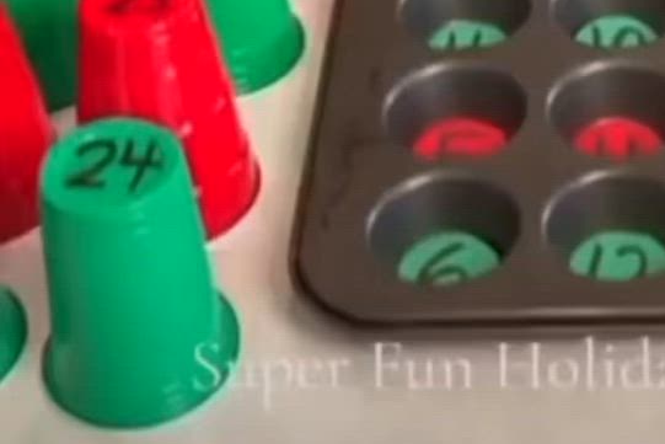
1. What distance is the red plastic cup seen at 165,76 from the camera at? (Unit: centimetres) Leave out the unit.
115.8
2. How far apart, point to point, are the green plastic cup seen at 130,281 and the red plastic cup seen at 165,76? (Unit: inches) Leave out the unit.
3.6
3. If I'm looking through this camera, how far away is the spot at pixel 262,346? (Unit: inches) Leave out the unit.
45.1
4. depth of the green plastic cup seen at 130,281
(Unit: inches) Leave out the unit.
43.2
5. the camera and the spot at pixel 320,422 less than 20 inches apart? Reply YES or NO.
NO
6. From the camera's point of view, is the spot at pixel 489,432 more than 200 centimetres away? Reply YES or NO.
NO
